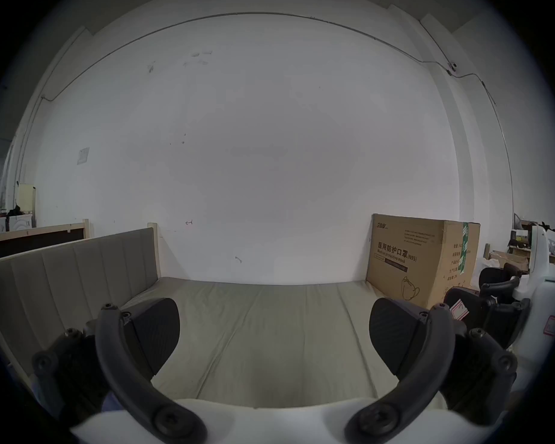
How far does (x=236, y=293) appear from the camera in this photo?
916 mm

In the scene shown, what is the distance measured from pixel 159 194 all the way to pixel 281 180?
0.84 m

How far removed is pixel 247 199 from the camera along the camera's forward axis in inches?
40.83

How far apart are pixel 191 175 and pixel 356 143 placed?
1.16m

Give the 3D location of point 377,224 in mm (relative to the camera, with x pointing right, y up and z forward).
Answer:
(702, -21, 1068)

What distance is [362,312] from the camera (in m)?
0.72

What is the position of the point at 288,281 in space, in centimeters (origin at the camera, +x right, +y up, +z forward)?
(7.3, -39.6, 110.1)

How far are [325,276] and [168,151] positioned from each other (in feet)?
4.61

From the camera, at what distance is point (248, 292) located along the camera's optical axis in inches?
37.21

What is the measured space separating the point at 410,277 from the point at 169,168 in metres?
1.61

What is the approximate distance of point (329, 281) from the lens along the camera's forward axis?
3.695ft

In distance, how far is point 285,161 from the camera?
3.386 ft

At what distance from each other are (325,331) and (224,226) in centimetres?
81.3

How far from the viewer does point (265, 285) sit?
106.0 centimetres

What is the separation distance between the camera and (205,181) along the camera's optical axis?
1.01 metres

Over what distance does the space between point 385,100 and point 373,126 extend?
0.36 m

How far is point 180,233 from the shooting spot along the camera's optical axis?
102.2 cm

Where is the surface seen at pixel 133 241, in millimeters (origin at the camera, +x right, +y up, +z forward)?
(-804, -112, 731)
